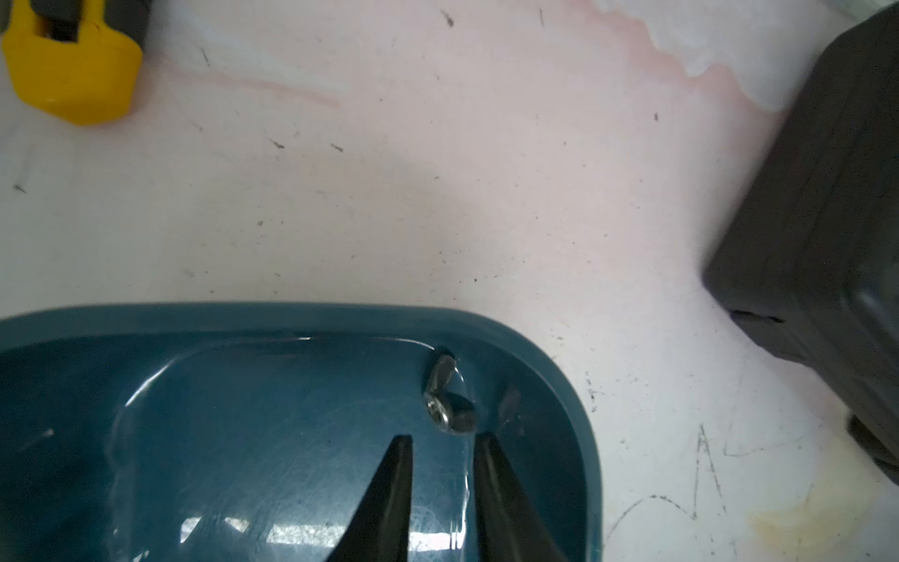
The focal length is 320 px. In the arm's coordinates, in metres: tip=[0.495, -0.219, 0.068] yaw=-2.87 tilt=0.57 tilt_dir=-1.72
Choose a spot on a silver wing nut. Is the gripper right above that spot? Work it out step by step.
Silver wing nut: at (438, 403)
Where the gripper would land: (419, 404)
Offset right in the picture ~ 0.007 m
Offset up in the picture ~ 0.003 m
Picture right, in the arm's axes = (cos(yaw), sin(yaw)) = (cos(-2.87), sin(-2.87)) = (-0.963, -0.268)
Picture up, in the arm's axes = (-sin(yaw), cos(yaw)) = (0.268, -0.963)
Move = offset right * picture right + offset up * picture up = 0.007 * (-0.963, -0.268) + 0.003 * (0.268, -0.963) = (-0.006, -0.005) m
New position = tip + move = (0.495, -0.219) + (-0.006, -0.005) = (0.489, -0.224) m
Distance to move = sqrt((-0.006)**2 + (-0.005)**2) = 0.008 m
Lined up (within 0.02 m)? 0.008 < 0.02, so yes
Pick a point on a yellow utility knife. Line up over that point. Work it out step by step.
Yellow utility knife: at (73, 62)
Where the gripper would land: (419, 404)
Offset right in the picture ~ -0.113 m
Offset up in the picture ~ 0.113 m
Picture right, in the arm's axes = (cos(yaw), sin(yaw)) = (cos(-2.87), sin(-2.87)) = (-0.963, -0.268)
Picture up, in the arm's axes = (-sin(yaw), cos(yaw)) = (0.268, -0.963)
Move = offset right * picture right + offset up * picture up = -0.113 * (-0.963, -0.268) + 0.113 * (0.268, -0.963) = (0.139, -0.079) m
New position = tip + move = (0.495, -0.219) + (0.139, -0.079) = (0.634, -0.298) m
Distance to move = sqrt(0.139**2 + (-0.079)**2) = 0.160 m
Lined up already (within 0.02 m)? 0.160 >= 0.02, so no
